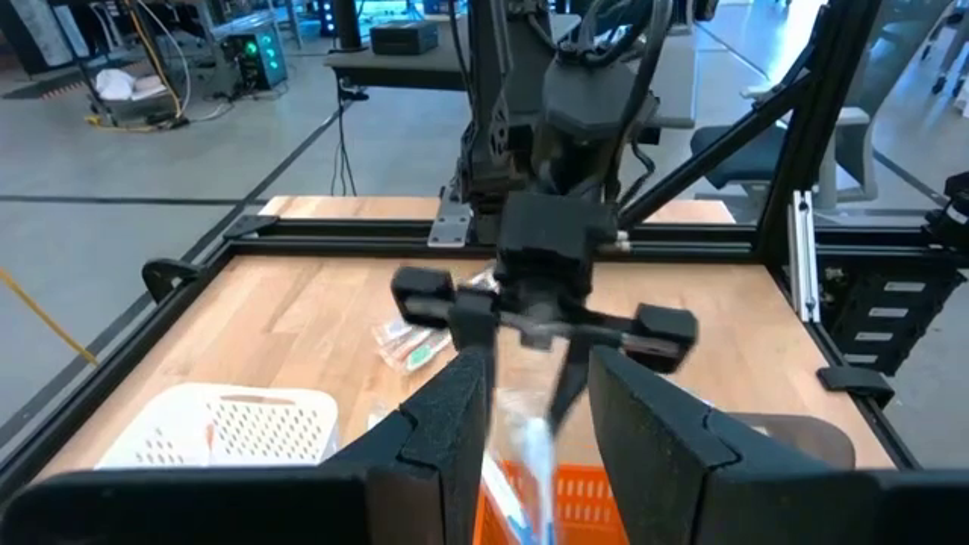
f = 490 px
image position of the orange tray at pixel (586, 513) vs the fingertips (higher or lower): lower
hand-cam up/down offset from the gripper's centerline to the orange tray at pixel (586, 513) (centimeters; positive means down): 23.0
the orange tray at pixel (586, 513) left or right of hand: right
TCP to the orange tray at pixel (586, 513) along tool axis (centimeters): 18.1
